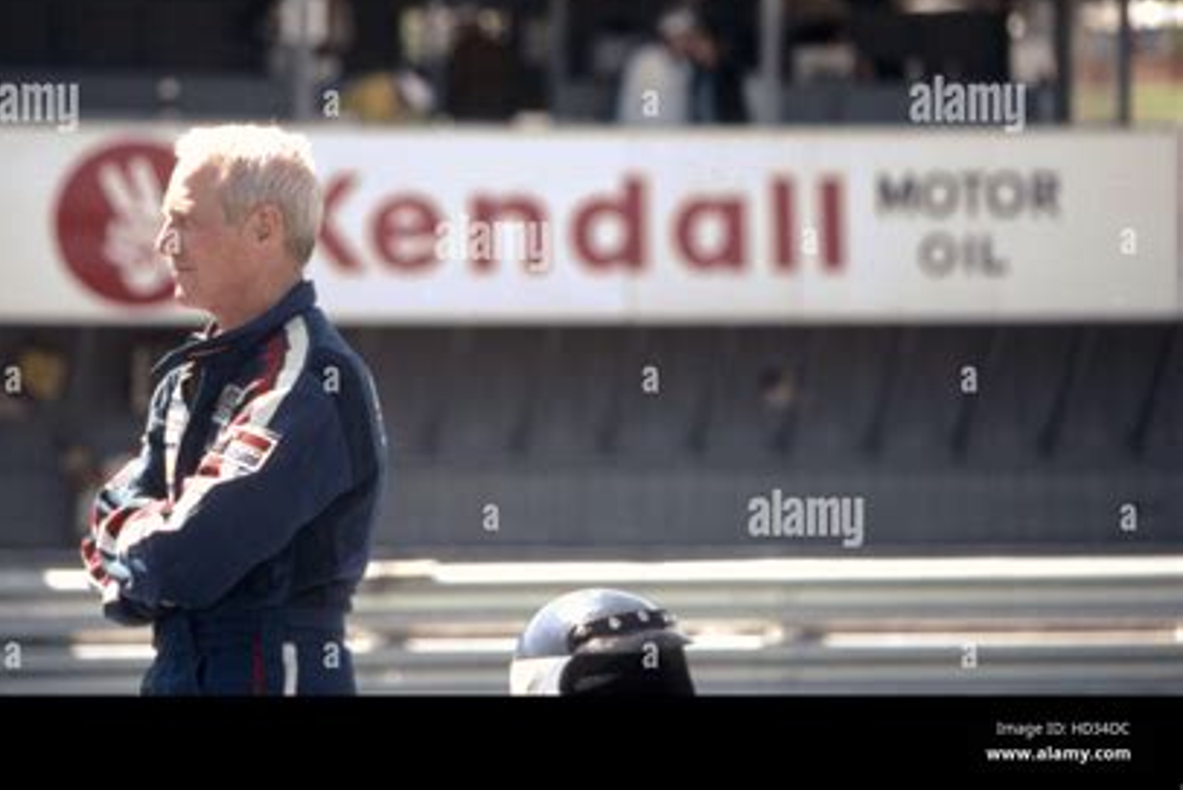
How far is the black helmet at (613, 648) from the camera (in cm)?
485.2
